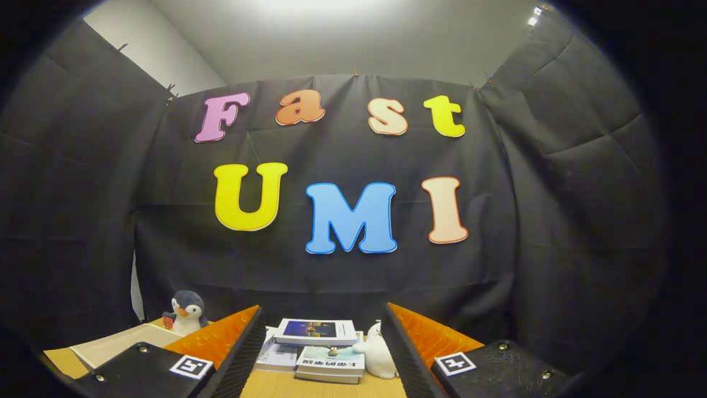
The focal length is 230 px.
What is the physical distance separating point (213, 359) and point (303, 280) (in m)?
0.853

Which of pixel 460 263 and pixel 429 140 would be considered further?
pixel 429 140

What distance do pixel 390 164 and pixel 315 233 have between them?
44.5 cm

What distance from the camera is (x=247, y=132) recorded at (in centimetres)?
100.1

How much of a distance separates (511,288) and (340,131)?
1.082m

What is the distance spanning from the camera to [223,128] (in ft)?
3.305

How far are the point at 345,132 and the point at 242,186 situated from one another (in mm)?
529

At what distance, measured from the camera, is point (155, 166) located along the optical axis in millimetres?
914

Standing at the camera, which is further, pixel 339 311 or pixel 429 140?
pixel 429 140

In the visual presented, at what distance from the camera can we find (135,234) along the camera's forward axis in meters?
0.823

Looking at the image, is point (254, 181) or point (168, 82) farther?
point (168, 82)

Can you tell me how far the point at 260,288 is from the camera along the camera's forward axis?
0.835m

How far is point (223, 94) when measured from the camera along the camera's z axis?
1.063 metres

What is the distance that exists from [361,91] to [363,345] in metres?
1.193

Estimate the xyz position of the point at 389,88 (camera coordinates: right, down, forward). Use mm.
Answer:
(204, -658, 1088)

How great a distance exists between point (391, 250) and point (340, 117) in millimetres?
701

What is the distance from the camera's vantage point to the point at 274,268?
86.2 centimetres

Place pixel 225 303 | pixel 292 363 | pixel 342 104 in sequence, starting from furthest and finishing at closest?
pixel 342 104 → pixel 225 303 → pixel 292 363

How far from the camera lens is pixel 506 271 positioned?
790mm

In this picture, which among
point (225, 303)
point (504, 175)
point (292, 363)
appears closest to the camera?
point (292, 363)

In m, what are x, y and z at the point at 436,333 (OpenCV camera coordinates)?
(0.046, 0.078, 0.098)

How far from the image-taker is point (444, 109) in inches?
41.12

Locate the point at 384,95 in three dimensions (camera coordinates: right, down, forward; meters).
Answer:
(0.170, -0.594, 1.070)
